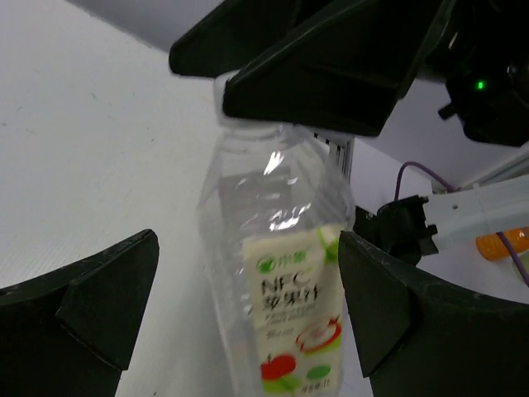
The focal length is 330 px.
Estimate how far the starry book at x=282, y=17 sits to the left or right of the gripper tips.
No starry book in view, so I can't say.
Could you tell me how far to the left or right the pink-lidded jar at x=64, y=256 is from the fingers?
There isn't a pink-lidded jar in this view.
